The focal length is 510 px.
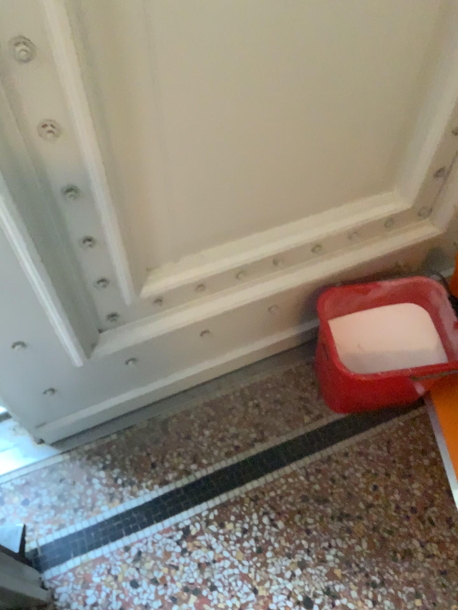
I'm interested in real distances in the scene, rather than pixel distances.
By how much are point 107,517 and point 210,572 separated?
0.83ft

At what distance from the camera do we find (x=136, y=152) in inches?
28.6

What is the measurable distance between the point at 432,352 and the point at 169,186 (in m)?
0.73

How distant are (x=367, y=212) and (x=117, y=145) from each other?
563 mm

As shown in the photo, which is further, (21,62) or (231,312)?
(231,312)

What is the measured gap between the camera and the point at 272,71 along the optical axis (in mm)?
703

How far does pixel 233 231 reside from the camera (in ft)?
3.13

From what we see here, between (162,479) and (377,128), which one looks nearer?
(377,128)

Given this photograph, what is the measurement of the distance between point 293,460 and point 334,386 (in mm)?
204

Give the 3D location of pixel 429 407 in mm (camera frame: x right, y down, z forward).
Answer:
(491, 265, 1249)

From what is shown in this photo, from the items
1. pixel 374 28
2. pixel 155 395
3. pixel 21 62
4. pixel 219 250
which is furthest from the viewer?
pixel 155 395

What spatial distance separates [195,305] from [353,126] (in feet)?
1.48

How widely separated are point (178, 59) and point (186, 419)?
0.87 metres

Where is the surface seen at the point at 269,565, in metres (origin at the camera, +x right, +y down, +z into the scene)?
(0.09, 0.56, 1.08)

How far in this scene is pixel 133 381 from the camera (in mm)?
1192

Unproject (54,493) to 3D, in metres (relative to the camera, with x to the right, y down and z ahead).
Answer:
(-0.39, 0.44, 1.16)

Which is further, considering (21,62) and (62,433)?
(62,433)

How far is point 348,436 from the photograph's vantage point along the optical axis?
124cm

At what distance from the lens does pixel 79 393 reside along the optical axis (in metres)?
1.13

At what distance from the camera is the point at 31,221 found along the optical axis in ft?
2.29

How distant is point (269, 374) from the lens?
1331 mm

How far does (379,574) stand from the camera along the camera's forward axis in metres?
1.07

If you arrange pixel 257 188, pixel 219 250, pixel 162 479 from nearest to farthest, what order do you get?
pixel 257 188
pixel 219 250
pixel 162 479
